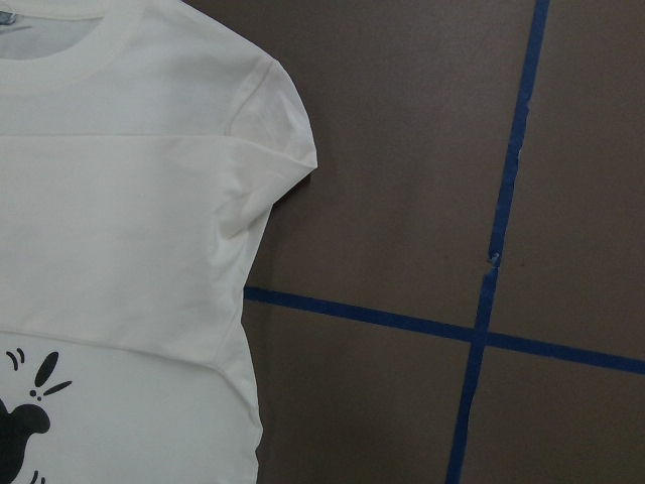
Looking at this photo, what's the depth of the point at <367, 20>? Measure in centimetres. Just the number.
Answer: 34.6
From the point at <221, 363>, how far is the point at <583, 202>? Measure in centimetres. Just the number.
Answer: 28.8
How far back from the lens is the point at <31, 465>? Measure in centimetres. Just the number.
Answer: 33.3
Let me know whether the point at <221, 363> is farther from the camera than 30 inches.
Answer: no
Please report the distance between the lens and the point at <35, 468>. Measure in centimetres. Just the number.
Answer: 33.3
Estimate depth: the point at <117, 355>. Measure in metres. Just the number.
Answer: 0.335
